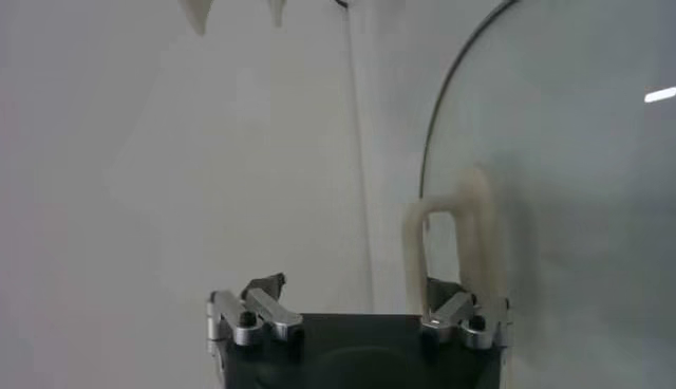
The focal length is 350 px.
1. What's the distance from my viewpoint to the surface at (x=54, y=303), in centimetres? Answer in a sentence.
The range from the camera to the surface at (x=54, y=303) is 55.0 centimetres.
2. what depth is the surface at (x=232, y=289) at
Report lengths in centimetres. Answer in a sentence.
The depth of the surface at (x=232, y=289) is 56.8 centimetres.
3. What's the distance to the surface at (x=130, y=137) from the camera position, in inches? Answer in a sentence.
Relative to the camera, the surface at (x=130, y=137) sits at a depth of 22.0 inches.
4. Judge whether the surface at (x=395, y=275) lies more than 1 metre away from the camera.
No
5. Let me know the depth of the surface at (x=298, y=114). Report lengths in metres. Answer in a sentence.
Measured from the camera, the surface at (x=298, y=114) is 0.576 metres away.
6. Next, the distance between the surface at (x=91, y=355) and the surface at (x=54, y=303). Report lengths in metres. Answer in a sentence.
Measured in 3D, the distance from the surface at (x=91, y=355) to the surface at (x=54, y=303) is 0.102 metres.
